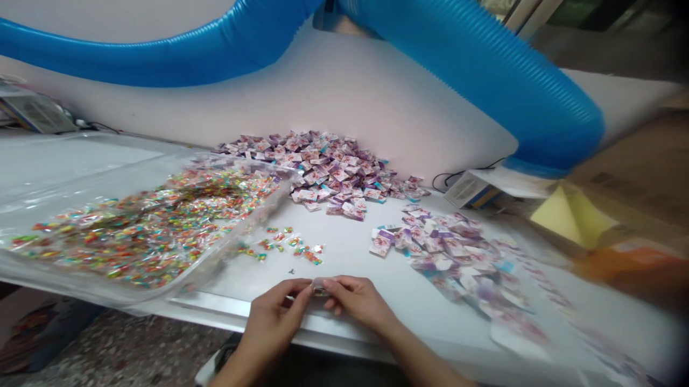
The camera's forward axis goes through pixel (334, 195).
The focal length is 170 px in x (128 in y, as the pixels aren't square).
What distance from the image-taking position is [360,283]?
278 millimetres

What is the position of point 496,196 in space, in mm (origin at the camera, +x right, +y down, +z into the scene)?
(642, 6, 677)

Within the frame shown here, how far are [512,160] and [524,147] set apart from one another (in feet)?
0.17

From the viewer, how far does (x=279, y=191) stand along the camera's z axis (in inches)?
18.72

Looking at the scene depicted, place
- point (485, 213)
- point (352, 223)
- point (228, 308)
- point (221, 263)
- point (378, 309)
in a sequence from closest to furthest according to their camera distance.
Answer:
point (378, 309) < point (228, 308) < point (221, 263) < point (352, 223) < point (485, 213)

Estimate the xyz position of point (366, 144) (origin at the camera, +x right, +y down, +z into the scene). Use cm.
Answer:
(13.5, -29.0, 73.3)

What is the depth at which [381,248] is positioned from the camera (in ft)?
1.40

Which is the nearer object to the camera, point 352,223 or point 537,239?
point 352,223

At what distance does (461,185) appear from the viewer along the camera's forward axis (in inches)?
27.81

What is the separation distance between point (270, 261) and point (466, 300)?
416mm

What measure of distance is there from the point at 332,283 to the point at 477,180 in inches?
28.06

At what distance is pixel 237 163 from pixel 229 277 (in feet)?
1.54

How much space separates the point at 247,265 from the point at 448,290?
1.379ft

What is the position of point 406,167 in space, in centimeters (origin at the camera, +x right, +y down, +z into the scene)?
(33.7, -17.4, 80.0)

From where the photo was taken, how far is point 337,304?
28.2cm

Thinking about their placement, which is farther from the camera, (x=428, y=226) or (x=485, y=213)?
(x=485, y=213)

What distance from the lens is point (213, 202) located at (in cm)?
45.9

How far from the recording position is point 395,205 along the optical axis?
0.64 metres

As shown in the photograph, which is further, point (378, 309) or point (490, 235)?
point (490, 235)

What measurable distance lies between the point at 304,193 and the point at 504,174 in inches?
25.89

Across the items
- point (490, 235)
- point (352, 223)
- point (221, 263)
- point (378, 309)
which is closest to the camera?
point (378, 309)

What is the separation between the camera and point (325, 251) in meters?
0.41

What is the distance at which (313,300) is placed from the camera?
0.29m
